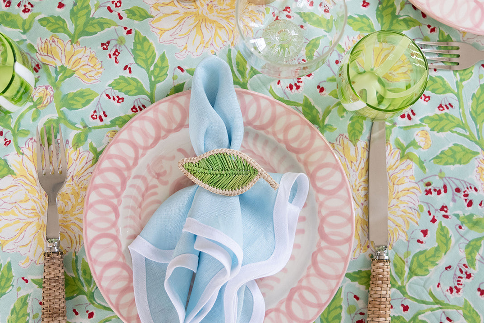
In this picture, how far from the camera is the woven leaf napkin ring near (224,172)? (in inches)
23.0

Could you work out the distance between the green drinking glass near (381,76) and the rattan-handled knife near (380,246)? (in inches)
6.6

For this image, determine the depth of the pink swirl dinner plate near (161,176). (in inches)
24.5

